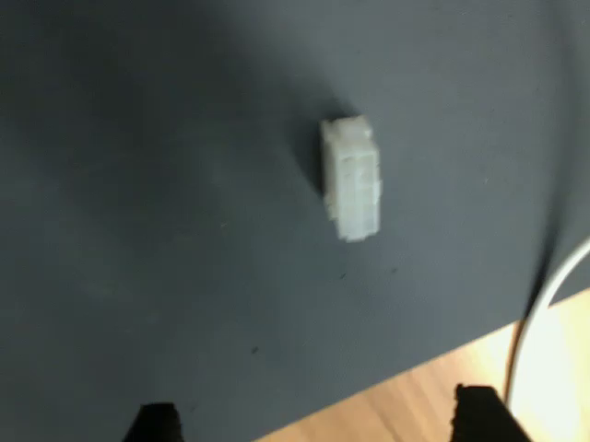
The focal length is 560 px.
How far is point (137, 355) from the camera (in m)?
0.183
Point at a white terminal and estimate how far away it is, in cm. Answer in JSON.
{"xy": [353, 186], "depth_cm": 13.8}
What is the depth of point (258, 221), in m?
0.165
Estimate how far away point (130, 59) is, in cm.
14.1
